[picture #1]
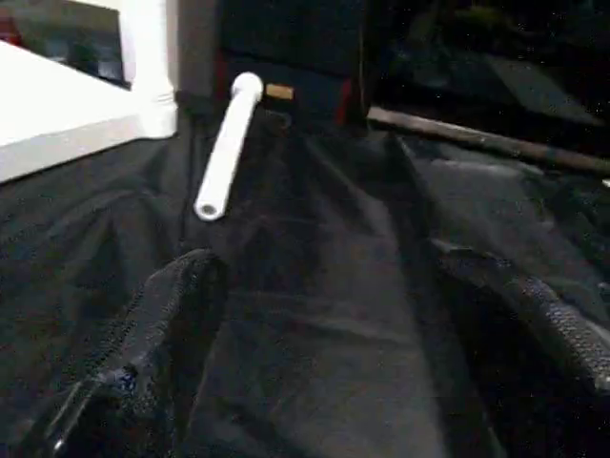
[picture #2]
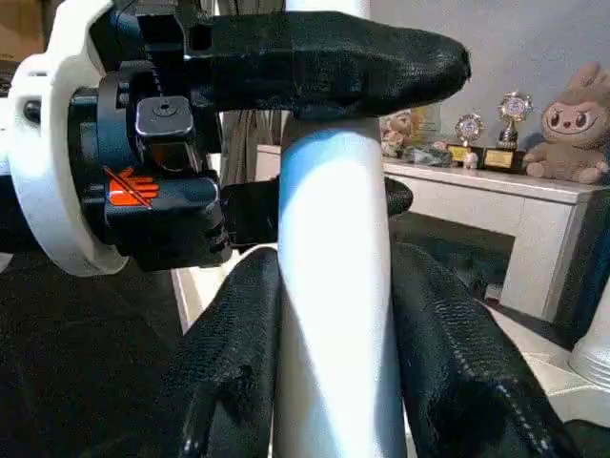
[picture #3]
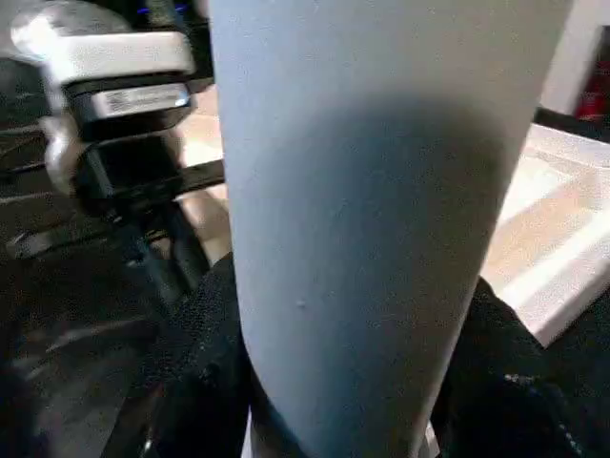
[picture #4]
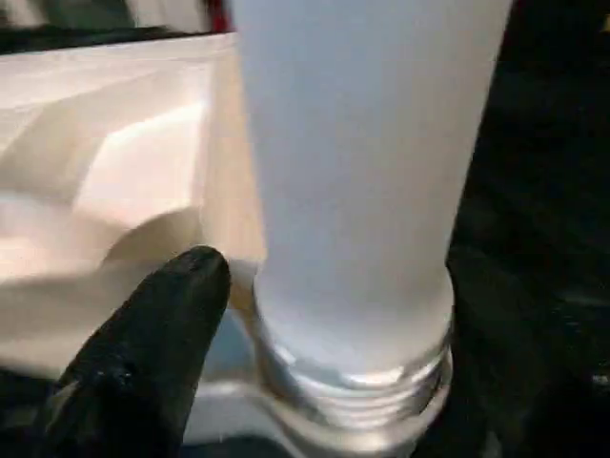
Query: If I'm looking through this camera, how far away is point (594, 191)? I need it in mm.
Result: 219
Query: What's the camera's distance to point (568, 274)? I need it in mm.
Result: 175
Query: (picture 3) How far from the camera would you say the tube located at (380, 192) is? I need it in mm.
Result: 48
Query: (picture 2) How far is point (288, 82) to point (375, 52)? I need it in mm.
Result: 25
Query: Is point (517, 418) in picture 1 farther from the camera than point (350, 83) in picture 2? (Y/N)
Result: N
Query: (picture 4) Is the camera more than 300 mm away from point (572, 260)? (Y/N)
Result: N
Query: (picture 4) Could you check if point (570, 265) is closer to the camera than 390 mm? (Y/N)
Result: Y
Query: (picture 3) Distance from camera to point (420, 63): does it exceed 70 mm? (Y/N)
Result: N
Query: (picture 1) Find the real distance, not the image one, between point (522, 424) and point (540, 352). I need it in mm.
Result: 15
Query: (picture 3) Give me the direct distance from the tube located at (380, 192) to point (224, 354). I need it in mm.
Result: 40
